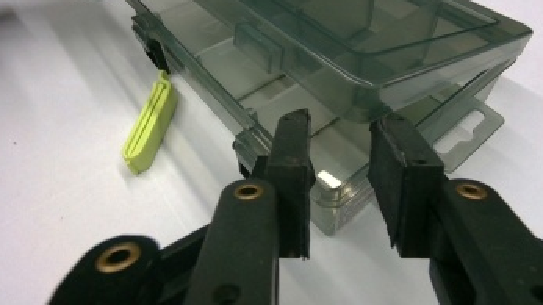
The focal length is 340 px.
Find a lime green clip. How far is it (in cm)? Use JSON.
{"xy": [147, 132], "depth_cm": 17.0}
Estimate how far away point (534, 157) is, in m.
0.172
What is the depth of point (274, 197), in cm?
6.9
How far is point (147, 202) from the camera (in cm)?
15.7
